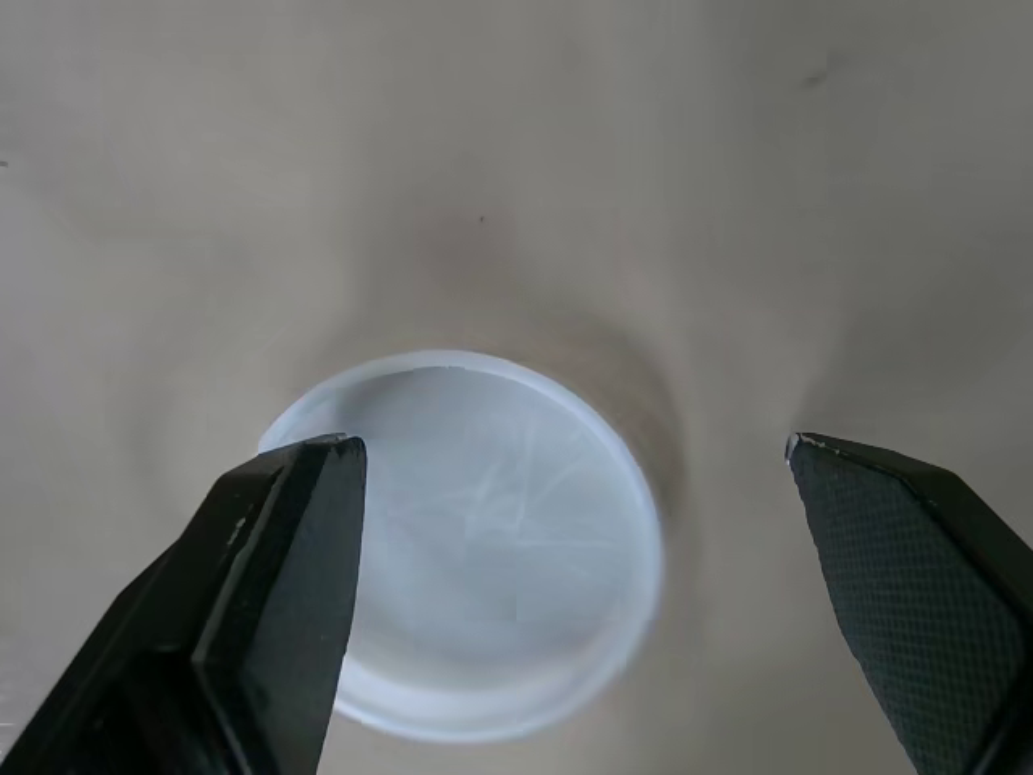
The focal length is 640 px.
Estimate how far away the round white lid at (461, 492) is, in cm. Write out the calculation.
Physical size ~ 6.8 cm
Edges: (420, 352), (531, 730)
Apparent size = sqrt((531 - 420)**2 + (730 - 352)**2) = 394 px
Depth = focal length * physical size / apparent size = 640 * 6.8 / 394 = 11.0 cm
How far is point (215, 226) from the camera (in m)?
0.101
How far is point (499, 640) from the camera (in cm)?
11.3
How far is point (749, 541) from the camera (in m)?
0.106
